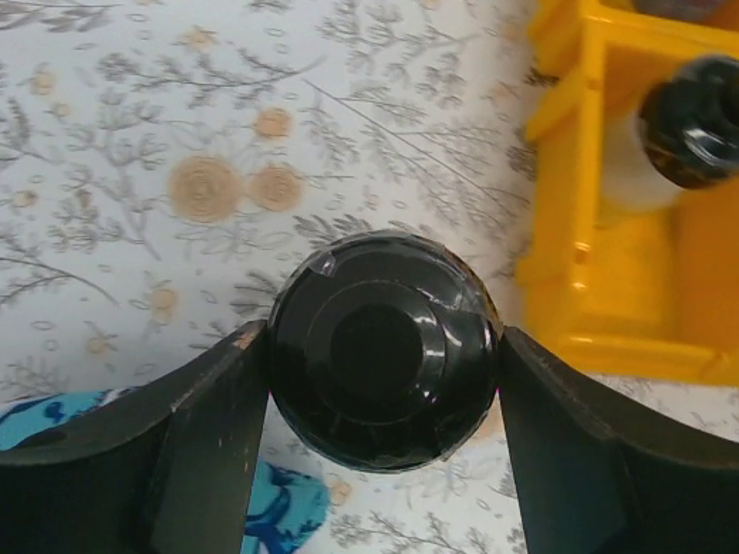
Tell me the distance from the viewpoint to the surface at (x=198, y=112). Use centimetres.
32 cm from the camera.

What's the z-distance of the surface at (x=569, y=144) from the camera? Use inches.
It's 11 in away.

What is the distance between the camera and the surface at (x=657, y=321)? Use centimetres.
About 34 cm.

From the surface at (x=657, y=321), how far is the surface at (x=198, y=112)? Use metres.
roughly 0.31 m

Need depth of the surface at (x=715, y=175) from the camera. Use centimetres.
Around 24 cm.

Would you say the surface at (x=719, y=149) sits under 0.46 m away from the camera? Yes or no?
Yes.

